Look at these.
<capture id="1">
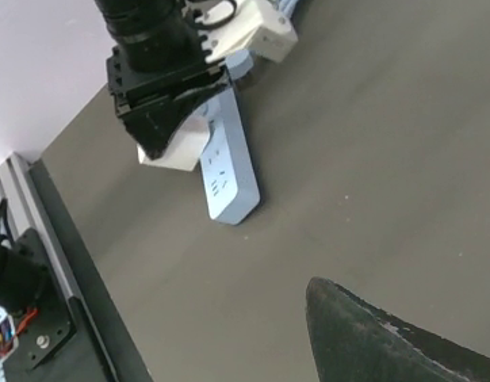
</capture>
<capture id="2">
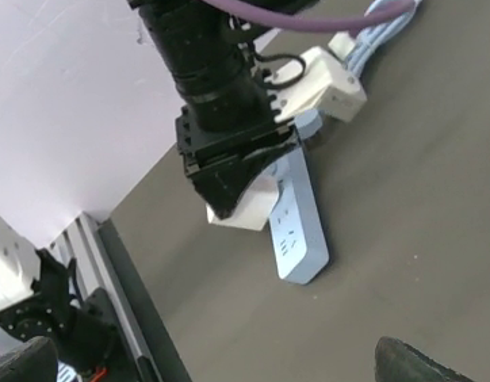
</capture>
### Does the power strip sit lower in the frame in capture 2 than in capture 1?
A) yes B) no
A

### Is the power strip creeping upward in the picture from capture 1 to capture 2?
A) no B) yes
A

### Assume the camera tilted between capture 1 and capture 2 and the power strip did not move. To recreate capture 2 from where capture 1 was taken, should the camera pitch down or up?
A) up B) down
A

